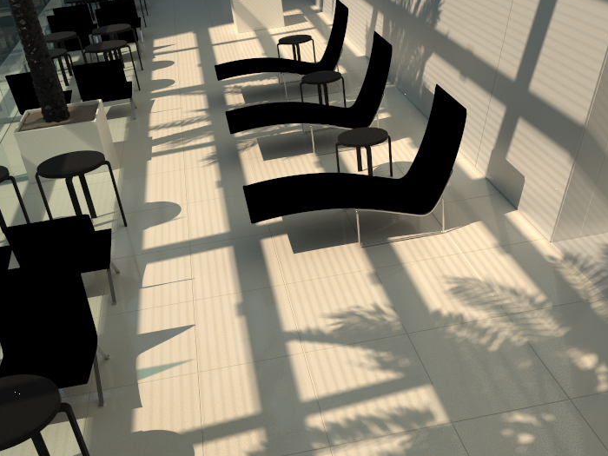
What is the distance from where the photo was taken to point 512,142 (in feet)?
25.8

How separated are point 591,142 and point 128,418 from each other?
443cm

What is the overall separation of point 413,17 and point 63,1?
30.3ft

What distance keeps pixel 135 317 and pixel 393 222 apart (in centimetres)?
273

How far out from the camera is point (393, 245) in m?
7.25

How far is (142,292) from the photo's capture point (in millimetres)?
6985

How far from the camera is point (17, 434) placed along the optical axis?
4017 millimetres

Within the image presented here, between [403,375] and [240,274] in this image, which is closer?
[403,375]

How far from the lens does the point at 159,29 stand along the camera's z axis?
717 inches

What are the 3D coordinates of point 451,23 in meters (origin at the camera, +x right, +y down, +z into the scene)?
(1.81, -2.46, 9.82)

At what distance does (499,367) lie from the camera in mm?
5303

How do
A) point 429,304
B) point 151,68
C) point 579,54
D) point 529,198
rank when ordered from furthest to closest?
point 151,68 → point 529,198 → point 579,54 → point 429,304

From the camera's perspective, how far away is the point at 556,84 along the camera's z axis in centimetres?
706

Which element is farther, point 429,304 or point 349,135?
point 349,135

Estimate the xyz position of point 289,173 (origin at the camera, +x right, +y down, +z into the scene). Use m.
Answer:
(-0.17, -0.63, 9.27)

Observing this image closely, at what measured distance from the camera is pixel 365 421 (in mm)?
4936

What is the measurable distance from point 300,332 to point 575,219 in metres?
2.76

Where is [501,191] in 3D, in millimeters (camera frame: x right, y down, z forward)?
(2062, -372, 8028)

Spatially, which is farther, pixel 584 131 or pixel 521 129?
pixel 521 129

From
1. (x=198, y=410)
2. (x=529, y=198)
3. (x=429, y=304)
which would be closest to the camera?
(x=198, y=410)

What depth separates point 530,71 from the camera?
24.9 feet

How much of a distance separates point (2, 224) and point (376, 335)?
4.80 meters

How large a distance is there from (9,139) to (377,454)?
9.10 meters
